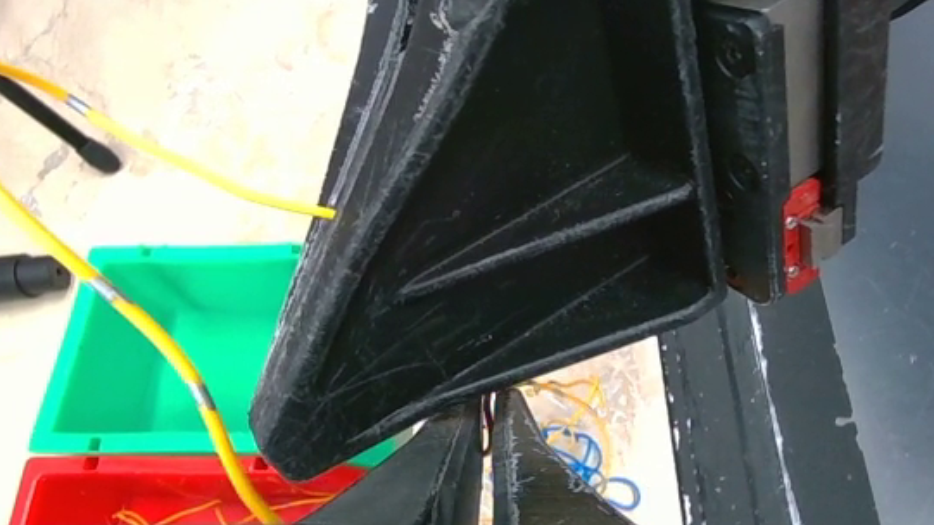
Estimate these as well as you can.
Prompt: Would the gripper have to move left or right to meet the green plastic bin at column 116, row 399?
Response: left

Prompt: Along the approach direction, how far is the red plastic bin at column 66, row 493 past the fingertips, in mm? Number only.
Response: 75

Prompt: So is the red plastic bin at column 66, row 493 left of the fingers, or right of them?
Response: left

